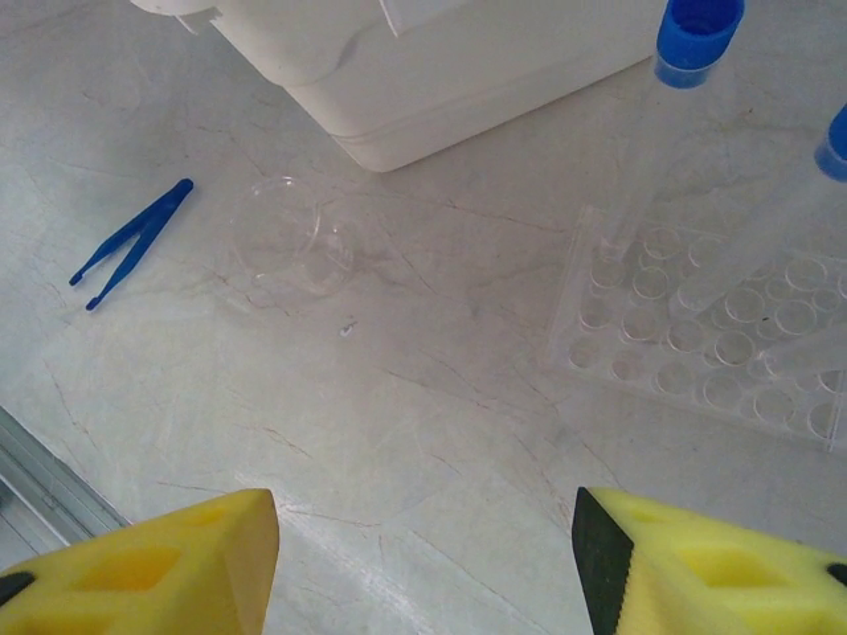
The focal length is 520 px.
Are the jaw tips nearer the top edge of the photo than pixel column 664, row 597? yes
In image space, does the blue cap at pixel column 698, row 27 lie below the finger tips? no
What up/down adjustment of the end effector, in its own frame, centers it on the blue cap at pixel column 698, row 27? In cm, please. up 8.0
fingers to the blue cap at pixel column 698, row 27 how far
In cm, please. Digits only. 11.5
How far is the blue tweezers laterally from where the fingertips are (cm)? left 17.7
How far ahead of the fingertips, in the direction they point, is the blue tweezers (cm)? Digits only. 26.3
